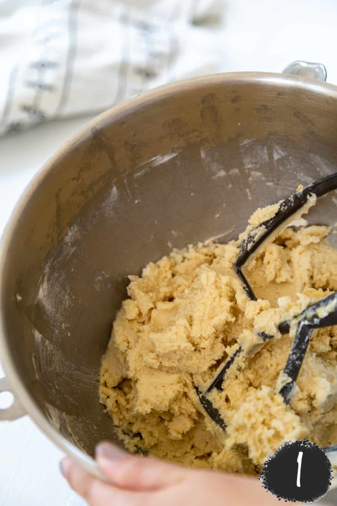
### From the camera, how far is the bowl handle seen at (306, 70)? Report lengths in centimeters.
The estimated depth of the bowl handle seen at (306, 70) from the camera is 47.8 centimeters.

